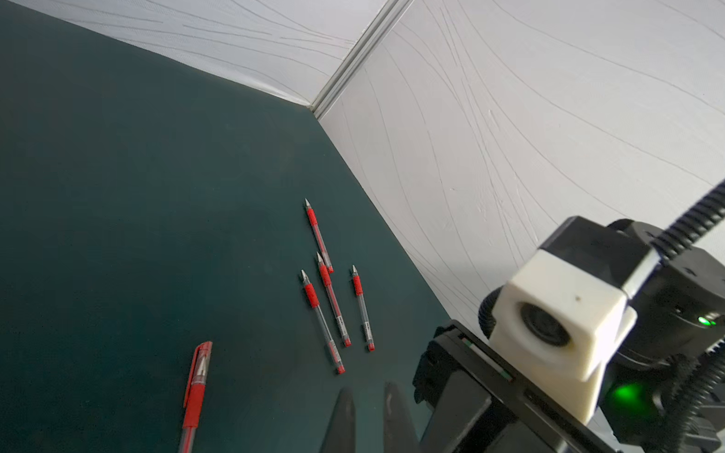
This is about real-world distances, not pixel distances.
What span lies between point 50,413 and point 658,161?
788 mm

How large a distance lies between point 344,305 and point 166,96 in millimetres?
375

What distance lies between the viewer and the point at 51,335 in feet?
0.70

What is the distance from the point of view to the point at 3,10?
1.108 ft

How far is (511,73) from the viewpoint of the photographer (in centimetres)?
62.1

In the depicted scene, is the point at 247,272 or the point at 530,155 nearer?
the point at 247,272

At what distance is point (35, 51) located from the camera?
336 mm

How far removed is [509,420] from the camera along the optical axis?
0.14 m

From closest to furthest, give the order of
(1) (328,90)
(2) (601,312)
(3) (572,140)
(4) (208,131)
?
(2) (601,312) → (4) (208,131) → (3) (572,140) → (1) (328,90)

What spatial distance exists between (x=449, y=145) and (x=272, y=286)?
0.49 meters

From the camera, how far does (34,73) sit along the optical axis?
321 millimetres

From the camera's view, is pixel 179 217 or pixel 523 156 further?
pixel 523 156

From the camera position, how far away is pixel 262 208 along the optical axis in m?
0.45

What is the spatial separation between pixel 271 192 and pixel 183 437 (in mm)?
323

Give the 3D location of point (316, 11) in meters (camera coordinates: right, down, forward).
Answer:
(-0.091, -0.399, 0.623)

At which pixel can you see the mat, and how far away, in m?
(68, 205), 0.269 m

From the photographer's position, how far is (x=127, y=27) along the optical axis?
1.469ft

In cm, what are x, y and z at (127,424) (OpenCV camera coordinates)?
(-16.2, 12.9, 21.3)
